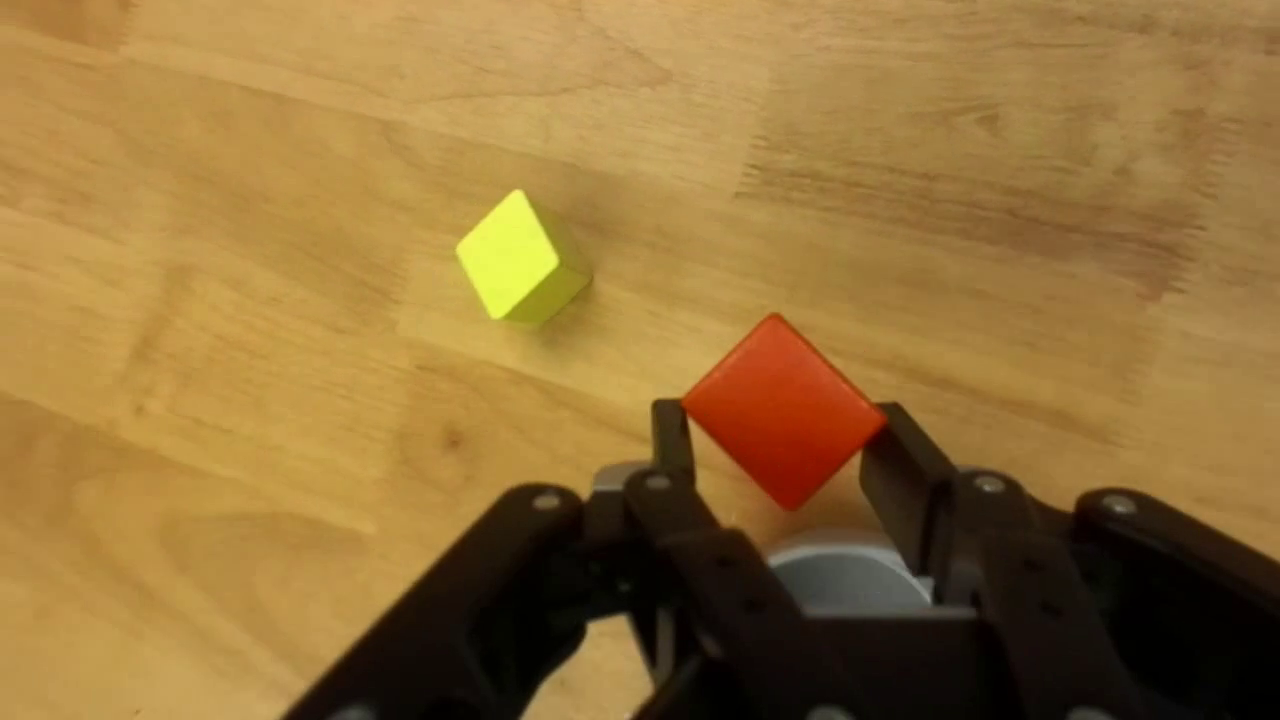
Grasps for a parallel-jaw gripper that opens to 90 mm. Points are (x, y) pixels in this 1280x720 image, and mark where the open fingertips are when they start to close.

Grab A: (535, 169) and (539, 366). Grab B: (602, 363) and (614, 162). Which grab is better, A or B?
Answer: A

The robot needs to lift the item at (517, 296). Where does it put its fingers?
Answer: [[480, 307], [600, 225]]

